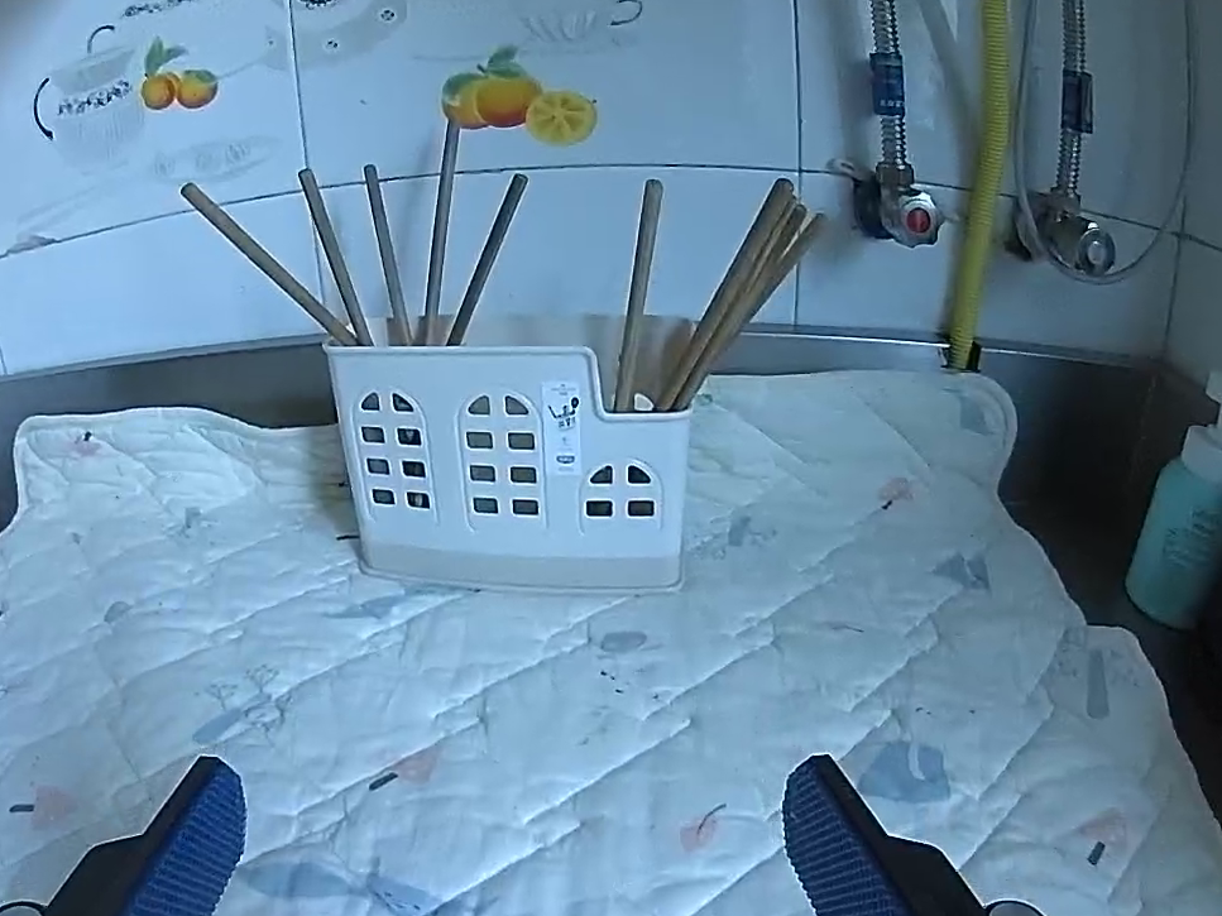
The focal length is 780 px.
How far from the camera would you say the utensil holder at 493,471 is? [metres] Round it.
About 0.41 metres from the camera.
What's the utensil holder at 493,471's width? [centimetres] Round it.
I'd estimate 19 centimetres.
